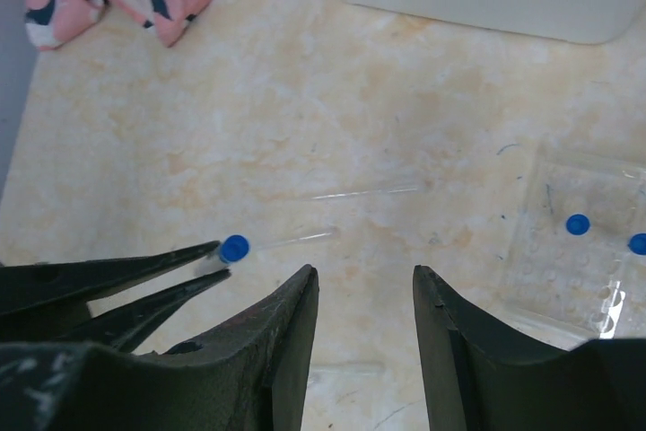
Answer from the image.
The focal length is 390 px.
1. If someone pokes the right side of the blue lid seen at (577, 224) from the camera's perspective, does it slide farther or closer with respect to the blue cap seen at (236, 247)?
closer
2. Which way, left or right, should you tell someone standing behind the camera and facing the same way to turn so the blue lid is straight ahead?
right
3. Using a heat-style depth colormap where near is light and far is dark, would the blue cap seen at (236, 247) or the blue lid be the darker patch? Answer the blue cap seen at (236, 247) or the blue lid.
the blue lid
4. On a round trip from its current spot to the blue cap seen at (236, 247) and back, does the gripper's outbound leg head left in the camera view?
yes
